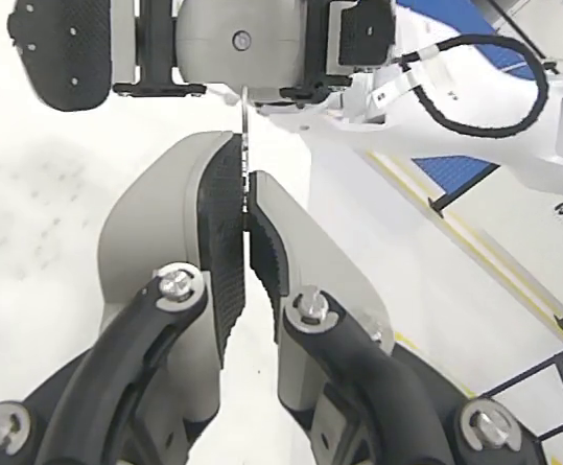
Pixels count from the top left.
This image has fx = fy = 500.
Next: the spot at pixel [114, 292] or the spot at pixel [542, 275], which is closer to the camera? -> spot at pixel [114, 292]
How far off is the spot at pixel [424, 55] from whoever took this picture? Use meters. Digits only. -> 0.260
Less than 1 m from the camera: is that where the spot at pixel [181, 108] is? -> Yes.
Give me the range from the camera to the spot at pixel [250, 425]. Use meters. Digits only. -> 0.372
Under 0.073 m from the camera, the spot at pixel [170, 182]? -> No.
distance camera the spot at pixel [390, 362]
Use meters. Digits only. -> 0.085
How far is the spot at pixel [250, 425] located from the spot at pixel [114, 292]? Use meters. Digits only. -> 0.302
